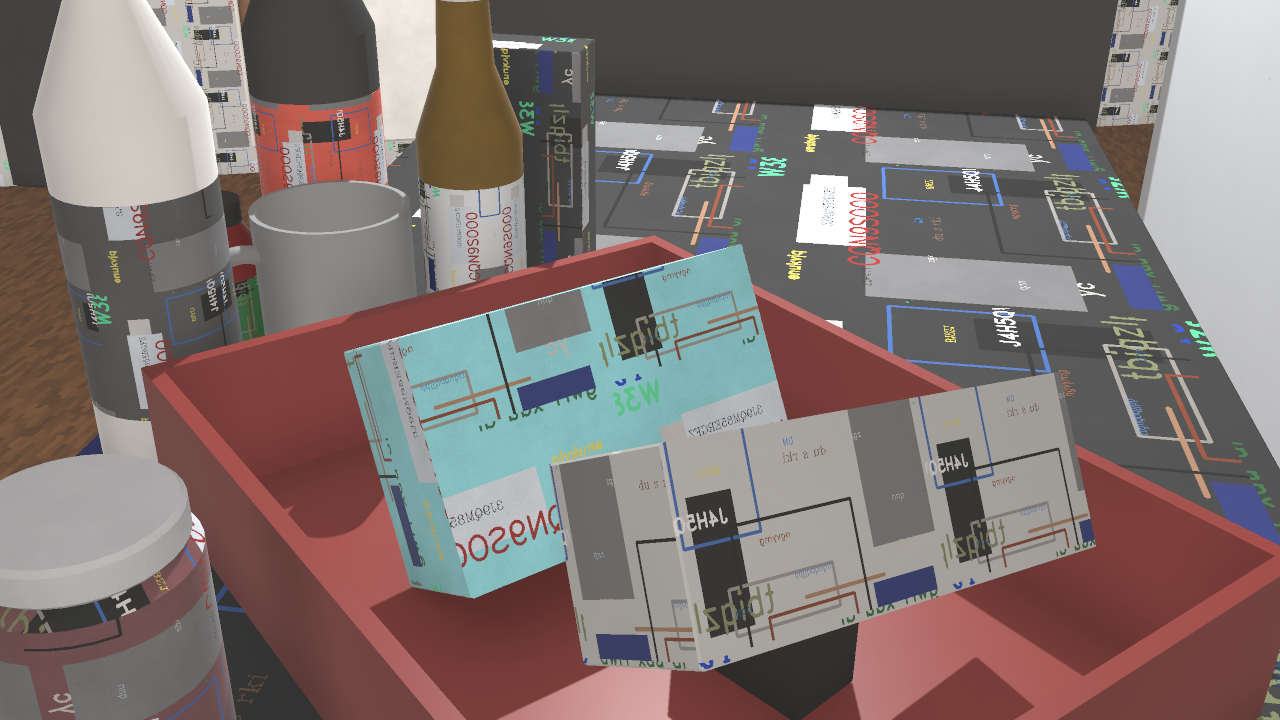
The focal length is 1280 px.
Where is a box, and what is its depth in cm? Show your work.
Location: (814, 522)
Opposite edges: (805, 417), (843, 626)
Span in the image = sqrt((843 - 805)^2 + (626 - 417)^2) = 212 px
Real span ≈ 6.7 cm
Depth = focal length * real span / span in the image = 1280 * 6.7 / 212 = 40.5 cm
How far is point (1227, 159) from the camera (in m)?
1.03
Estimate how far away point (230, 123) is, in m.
3.74
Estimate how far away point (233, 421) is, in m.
0.63
